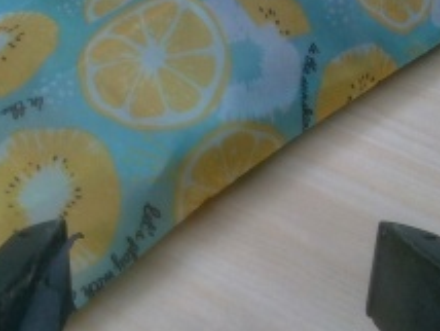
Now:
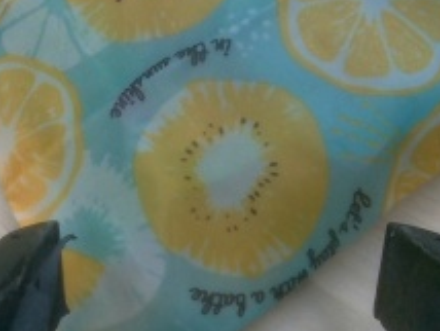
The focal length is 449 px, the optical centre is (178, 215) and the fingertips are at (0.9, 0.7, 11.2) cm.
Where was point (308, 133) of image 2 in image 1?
[104, 163]
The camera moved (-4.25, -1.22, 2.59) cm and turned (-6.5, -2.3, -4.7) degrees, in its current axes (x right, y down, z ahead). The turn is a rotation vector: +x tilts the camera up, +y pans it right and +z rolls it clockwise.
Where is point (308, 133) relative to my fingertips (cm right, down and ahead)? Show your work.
In image 1: (104, 163)
Lens distortion: small
Without the rotation = (104, 163) rotated by (6.5, 2.3, 4.7) degrees = (128, 106)
Shift in x = 128 - 308 = -180 px
Pixels from centre = 128 - 178 = -50 px
Depth = (focal length × move right - pixels from centre × move ahead) / shift = (449 × (-4.25) - (-50) × 2.59) / (-180) = (-1908.25 - (-129.5)) / (-180) = -1778.75 / (-180) = 9.9 cm
Right of the camera = (x - centre x) × depth / focal length = (308 - 178) × 9.9 / 449 = 2.9 cm
Down from the camera = (y - centre y) × depth / focal length = (133 - 215) × 9.9 / 449 = -1.8 cm
Offset = (right, down, depth) - fingertips = (2.9, -1.8, 9.9) - (0.9, 0.7, 11.2) = (2.0, -2.5, -1.3) cm
Between the fingers? no
